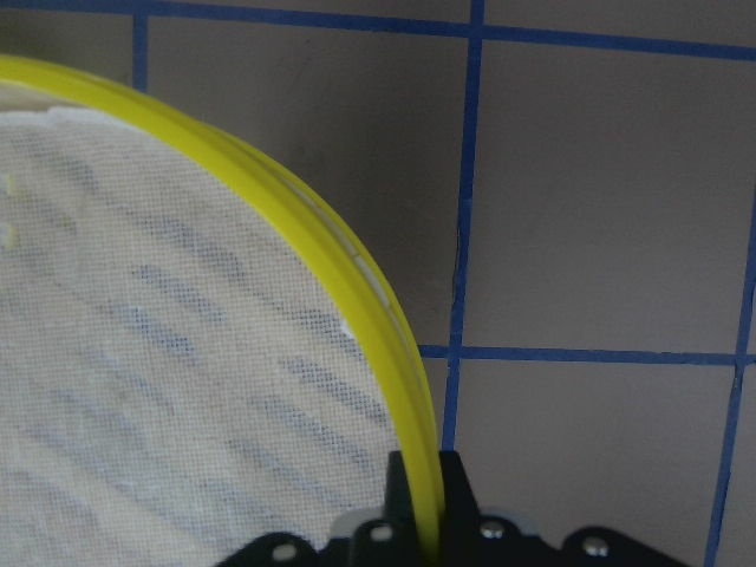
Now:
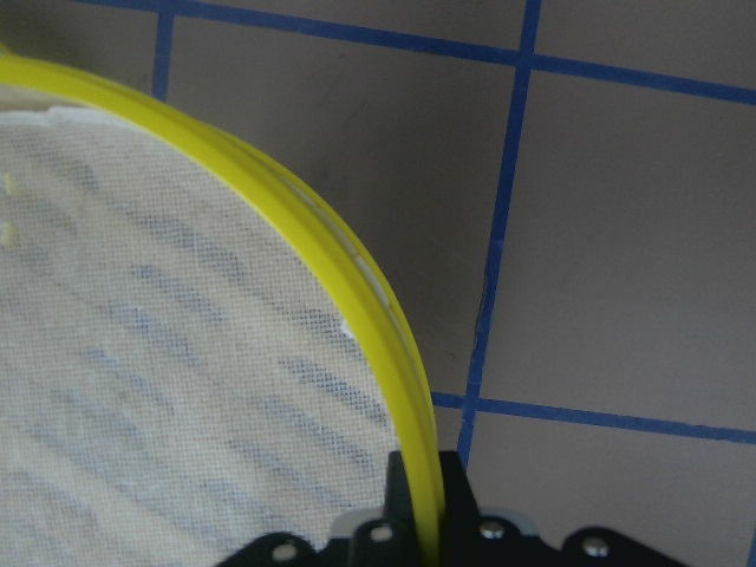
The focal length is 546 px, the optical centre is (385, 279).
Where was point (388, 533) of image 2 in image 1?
on the gripper
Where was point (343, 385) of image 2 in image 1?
moved
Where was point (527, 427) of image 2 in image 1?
[509, 369]
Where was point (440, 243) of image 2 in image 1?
[413, 207]
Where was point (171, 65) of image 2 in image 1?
[149, 62]
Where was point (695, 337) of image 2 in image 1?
[652, 272]
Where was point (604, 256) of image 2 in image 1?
[563, 206]
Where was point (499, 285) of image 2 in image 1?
[471, 240]
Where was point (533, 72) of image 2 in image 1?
[484, 42]
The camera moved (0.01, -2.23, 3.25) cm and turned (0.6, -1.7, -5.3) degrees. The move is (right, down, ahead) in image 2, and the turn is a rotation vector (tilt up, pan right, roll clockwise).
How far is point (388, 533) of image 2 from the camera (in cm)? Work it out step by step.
Same point in image 1: it moves with the camera, so can't triangulate
Depth by eye ≈ 11.1 cm
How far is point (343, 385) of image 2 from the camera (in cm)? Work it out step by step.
Same point in image 1: it moved, so can't triangulate
Depth by eye ≈ 15.2 cm
